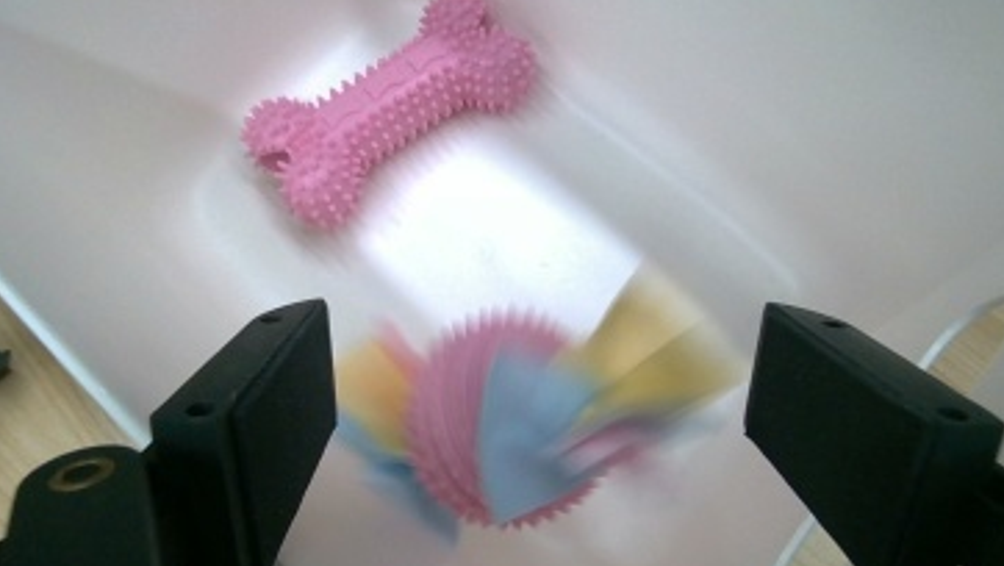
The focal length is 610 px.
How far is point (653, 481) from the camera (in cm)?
22.8
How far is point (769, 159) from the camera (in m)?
0.212
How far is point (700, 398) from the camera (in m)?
0.232
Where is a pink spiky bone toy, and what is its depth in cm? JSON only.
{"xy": [384, 101], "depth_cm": 23.3}
